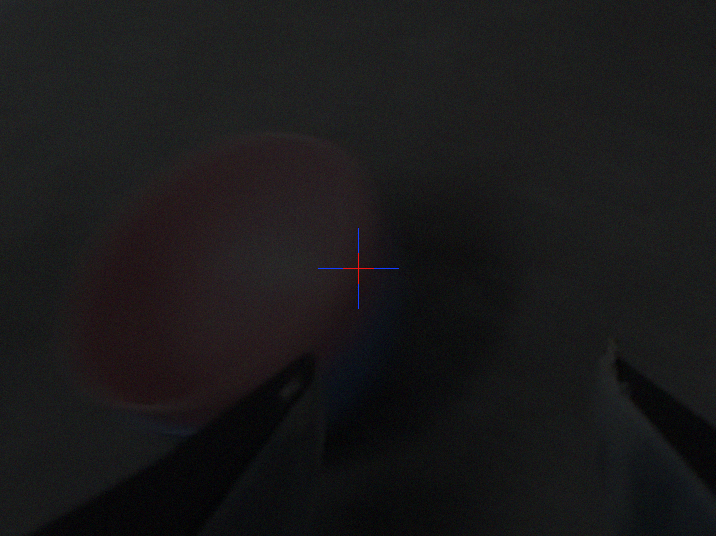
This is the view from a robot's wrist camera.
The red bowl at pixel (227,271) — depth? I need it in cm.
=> Roughly 46.7 cm.
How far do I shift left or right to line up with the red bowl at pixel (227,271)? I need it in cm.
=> It's 11.9 cm left.
